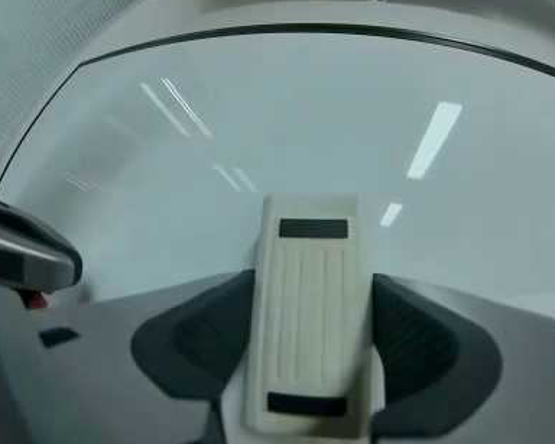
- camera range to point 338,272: 9.7 cm
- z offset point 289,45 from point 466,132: 8.0 cm
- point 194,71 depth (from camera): 24.2 cm
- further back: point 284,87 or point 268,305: point 284,87
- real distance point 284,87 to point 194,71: 14.6 cm
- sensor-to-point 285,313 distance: 9.7 cm
